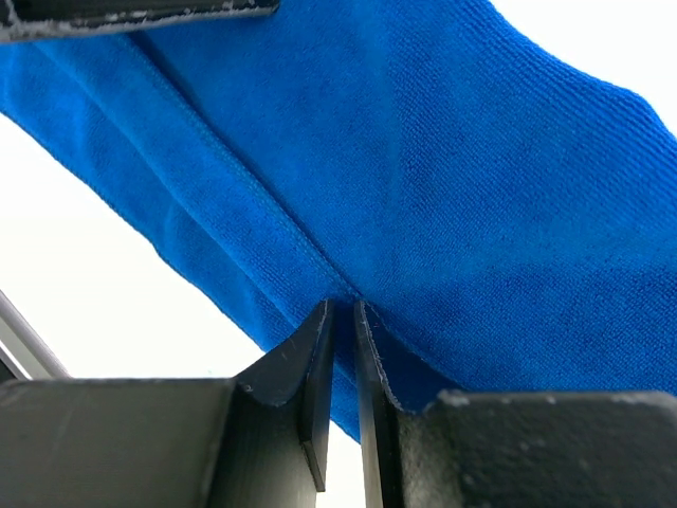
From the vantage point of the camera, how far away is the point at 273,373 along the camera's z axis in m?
0.08

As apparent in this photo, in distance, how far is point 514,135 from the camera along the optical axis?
0.383 feet

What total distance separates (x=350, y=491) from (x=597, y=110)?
0.17m

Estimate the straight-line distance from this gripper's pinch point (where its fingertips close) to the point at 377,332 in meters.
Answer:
0.04

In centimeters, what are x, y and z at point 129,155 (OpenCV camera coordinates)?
(-8.7, -4.2, 16.6)

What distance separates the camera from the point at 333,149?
14.0cm

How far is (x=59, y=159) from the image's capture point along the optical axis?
0.18 meters

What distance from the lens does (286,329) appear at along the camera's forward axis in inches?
6.14

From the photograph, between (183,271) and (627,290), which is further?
(183,271)

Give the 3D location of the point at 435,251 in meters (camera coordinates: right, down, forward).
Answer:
(0.028, -0.003, 0.131)

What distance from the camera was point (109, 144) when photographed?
168mm

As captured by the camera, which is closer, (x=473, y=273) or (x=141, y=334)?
(x=473, y=273)

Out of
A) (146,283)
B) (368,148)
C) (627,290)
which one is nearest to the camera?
(627,290)

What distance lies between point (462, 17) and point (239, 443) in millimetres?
123

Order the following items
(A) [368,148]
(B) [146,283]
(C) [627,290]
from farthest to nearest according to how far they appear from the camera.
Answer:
1. (B) [146,283]
2. (A) [368,148]
3. (C) [627,290]

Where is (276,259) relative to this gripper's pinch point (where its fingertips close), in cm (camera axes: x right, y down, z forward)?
(-2.3, -1.8, -0.2)

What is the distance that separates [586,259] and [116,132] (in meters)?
0.18

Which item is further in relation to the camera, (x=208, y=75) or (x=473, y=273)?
(x=208, y=75)

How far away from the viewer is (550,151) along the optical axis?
114mm

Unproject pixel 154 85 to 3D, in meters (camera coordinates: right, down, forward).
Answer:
(-0.072, -0.066, 0.155)

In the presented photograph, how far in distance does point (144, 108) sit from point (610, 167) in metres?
0.16

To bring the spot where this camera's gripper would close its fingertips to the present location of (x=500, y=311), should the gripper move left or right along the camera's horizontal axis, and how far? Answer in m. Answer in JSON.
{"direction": "right", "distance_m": 0.049}

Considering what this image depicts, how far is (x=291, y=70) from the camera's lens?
0.14 metres

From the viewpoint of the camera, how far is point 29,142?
0.21 m

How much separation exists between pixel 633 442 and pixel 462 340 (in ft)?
0.35

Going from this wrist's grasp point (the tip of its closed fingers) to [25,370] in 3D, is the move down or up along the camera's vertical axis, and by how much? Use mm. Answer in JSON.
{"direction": "down", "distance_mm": 48}

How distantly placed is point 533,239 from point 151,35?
0.508ft
